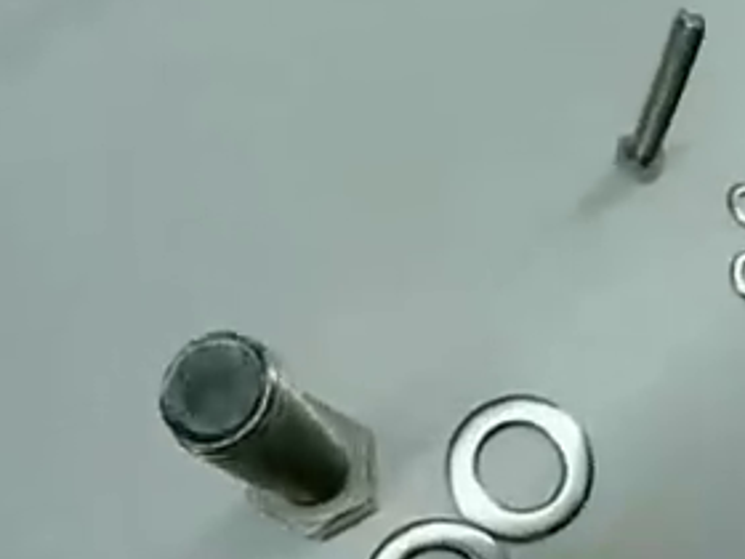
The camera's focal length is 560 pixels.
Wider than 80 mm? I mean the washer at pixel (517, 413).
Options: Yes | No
No
